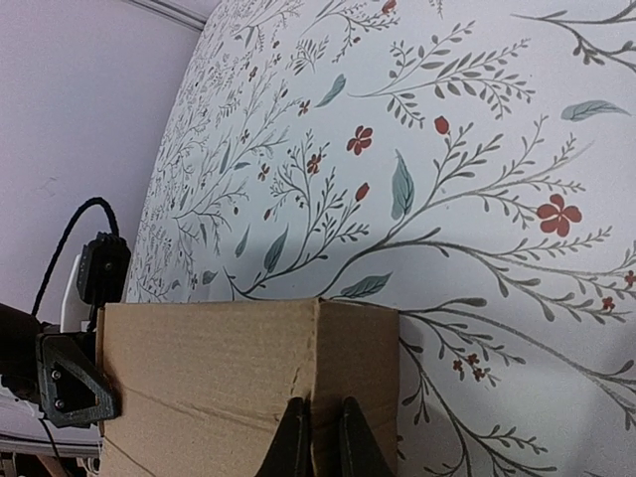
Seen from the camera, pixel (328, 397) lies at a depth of 8.7 cm.
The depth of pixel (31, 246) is 49.6 cm.
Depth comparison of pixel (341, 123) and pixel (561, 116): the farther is pixel (341, 123).
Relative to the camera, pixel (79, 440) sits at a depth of 54.4 cm.
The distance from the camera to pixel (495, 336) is 9.8 cm.
